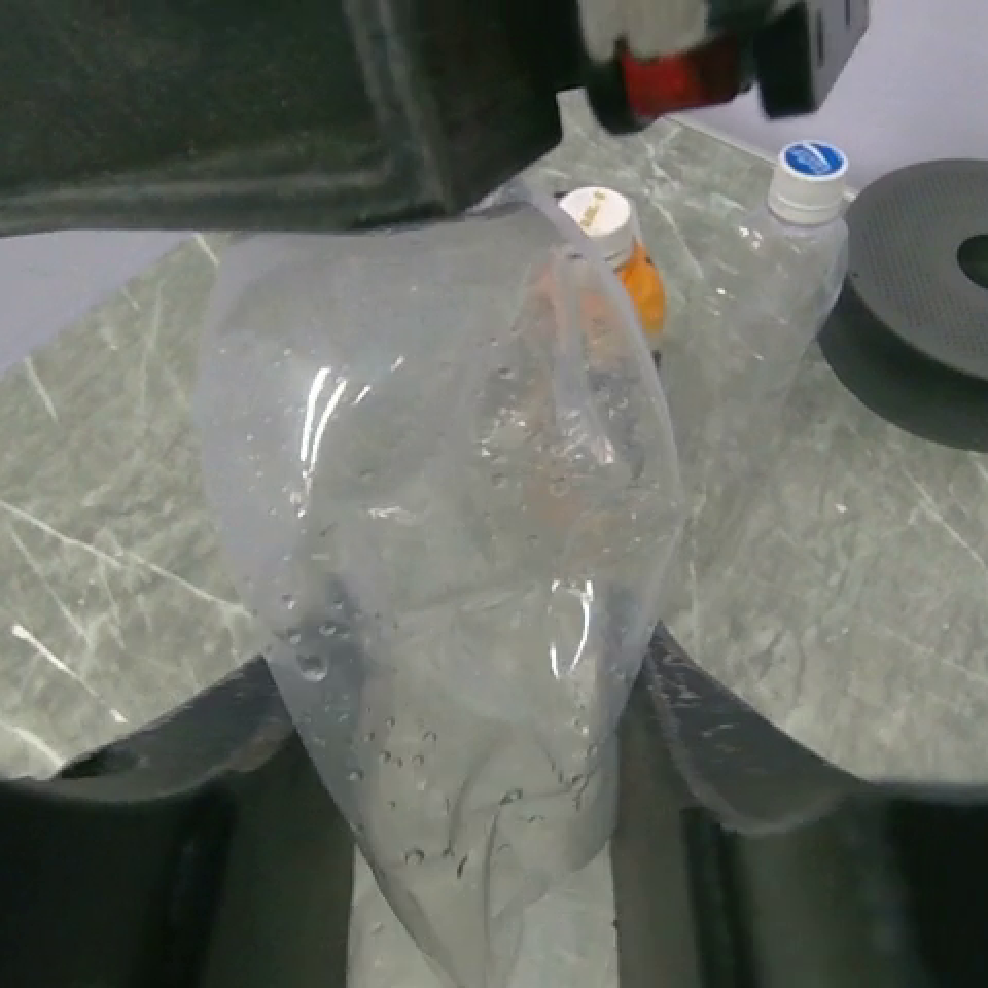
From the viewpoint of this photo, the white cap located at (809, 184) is 14.6 in away.
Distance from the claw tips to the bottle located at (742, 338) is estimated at 12.9 in.
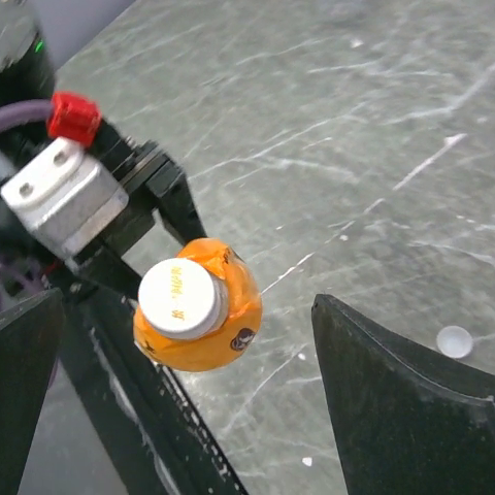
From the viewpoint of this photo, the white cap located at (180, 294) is 6.9 in away.
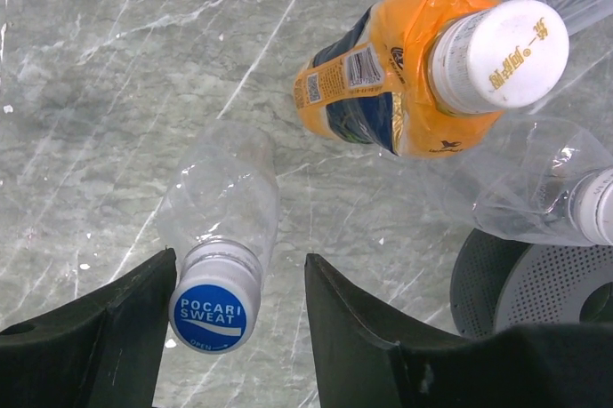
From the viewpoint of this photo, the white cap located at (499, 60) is 4.2 in away.
